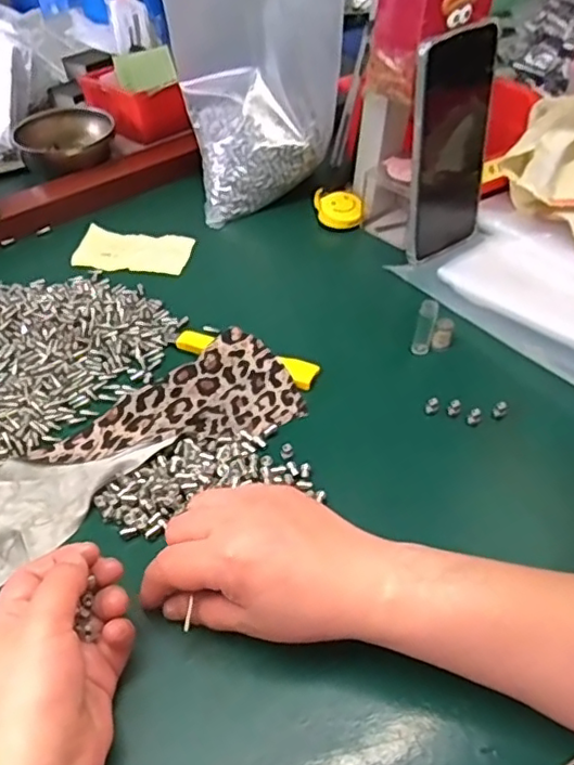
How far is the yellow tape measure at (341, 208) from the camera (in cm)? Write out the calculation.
Opposite edges: (314, 208), (363, 208)
True size ≈ 4.7 cm
Size in the image = 363 - 314 = 49 px
Focal length ≈ 640 px
Depth = focal length · true size / size in the image = 640 · 4.7 / 49 = 61.4 cm
